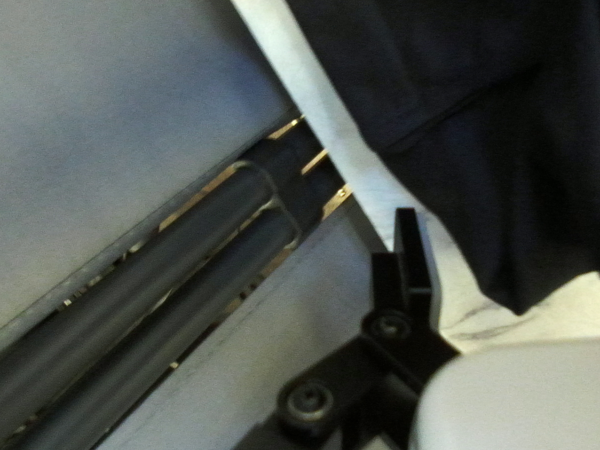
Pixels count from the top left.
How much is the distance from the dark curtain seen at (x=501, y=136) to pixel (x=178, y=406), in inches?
Approx. 6.2 inches
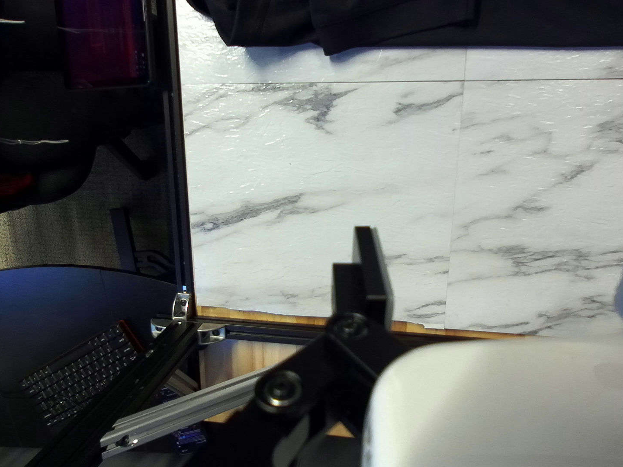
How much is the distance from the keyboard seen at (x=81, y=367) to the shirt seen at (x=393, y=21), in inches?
Approx. 31.6 inches
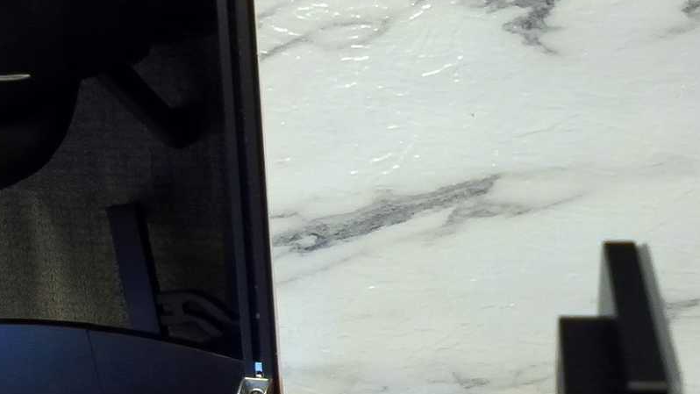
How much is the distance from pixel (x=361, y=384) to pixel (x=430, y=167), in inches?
Approx. 5.7 inches
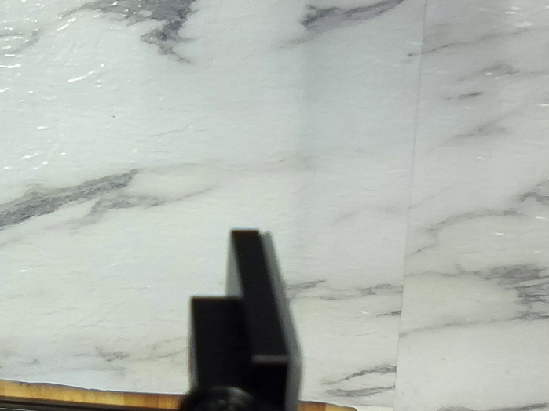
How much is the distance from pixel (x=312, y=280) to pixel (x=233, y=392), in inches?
Approx. 16.5 inches
